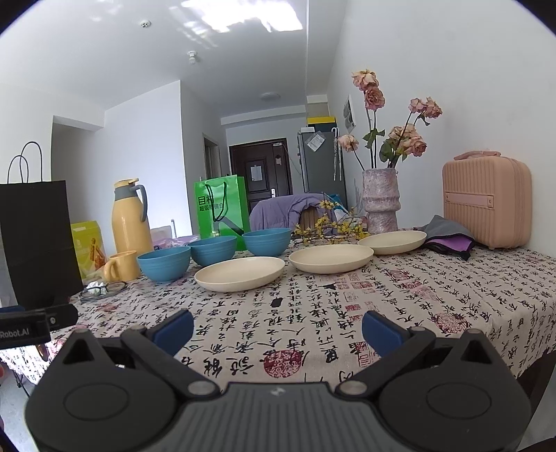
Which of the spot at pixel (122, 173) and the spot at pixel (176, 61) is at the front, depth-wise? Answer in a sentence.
The spot at pixel (176, 61) is nearer.
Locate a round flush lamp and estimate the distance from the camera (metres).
(270, 96), 3.74 metres
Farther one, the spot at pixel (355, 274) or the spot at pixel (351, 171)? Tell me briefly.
The spot at pixel (351, 171).
